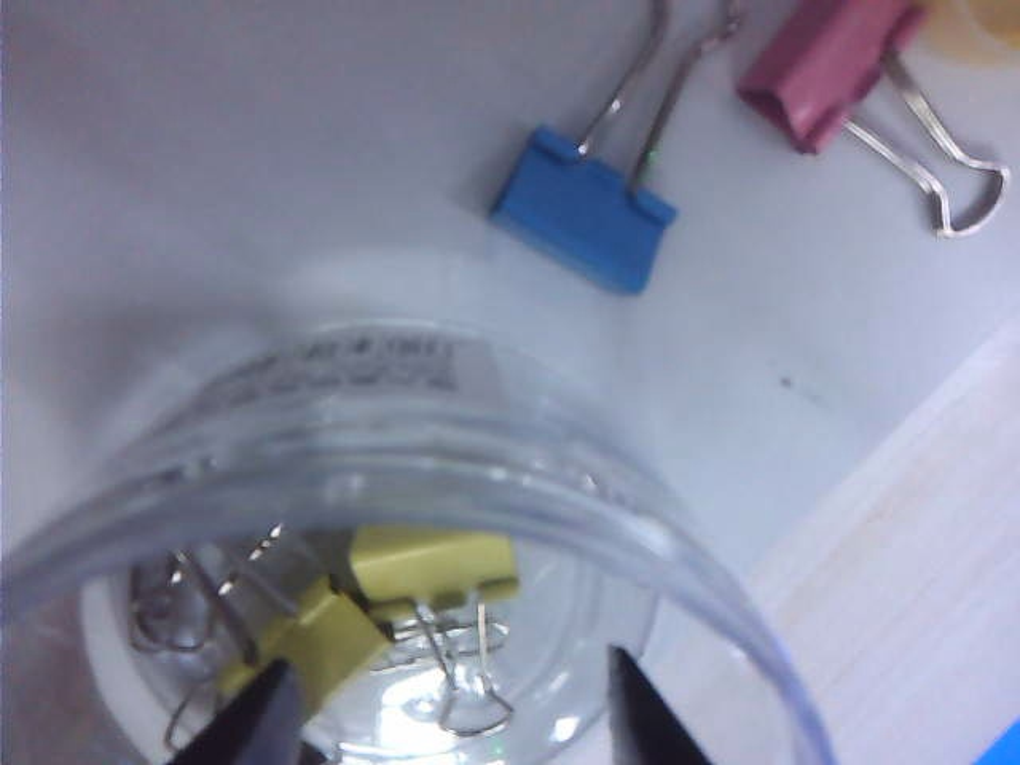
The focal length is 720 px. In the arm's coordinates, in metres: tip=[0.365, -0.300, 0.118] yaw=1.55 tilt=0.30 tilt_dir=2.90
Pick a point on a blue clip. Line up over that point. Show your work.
Blue clip: pixel (568, 203)
Going straight down, the gripper lands at: (457, 582)
Error right in the picture ≈ 0.016 m
Error up in the picture ≈ 0.061 m
Picture right, in the arm's axes = (cos(yaw), sin(yaw)) = (cos(1.55), sin(1.55)) = (0.021, 1.000)
Picture up, in the arm's axes = (-sin(yaw), cos(yaw)) = (-1.000, 0.021)
Move = error right × picture right + error up × picture up = 0.016 × (0.021, 1.000) + 0.061 × (-1.000, 0.021) = (-0.061, 0.017) m
New position = tip + move = (0.365, -0.300) + (-0.061, 0.017) = (0.304, -0.283) m
Length of the move = √((-0.061)² + 0.017²) = 0.063 m
Lined up before moving (within 0.02 m)? 0.063 ≥ 0.02, so no
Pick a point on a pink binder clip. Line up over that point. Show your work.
Pink binder clip: pixel (834, 48)
Going straight down, the gripper lands at: (457, 582)
Error right in the picture ≈ 0.054 m
Error up in the picture ≈ 0.084 m
Picture right, in the arm's axes = (cos(yaw), sin(yaw)) = (cos(1.55), sin(1.55)) = (0.021, 1.000)
Picture up, in the arm's axes = (-sin(yaw), cos(yaw)) = (-1.000, 0.021)
Move = error right × picture right + error up × picture up = 0.054 × (0.021, 1.000) + 0.084 × (-1.000, 0.021) = (-0.083, 0.056) m
New position = tip + move = (0.365, -0.300) + (-0.083, 0.056) = (0.282, -0.244) m
Length of the move = √((-0.083)² + 0.056²) = 0.100 m
Lined up before moving (within 0.02 m)? 0.100 ≥ 0.02, so no
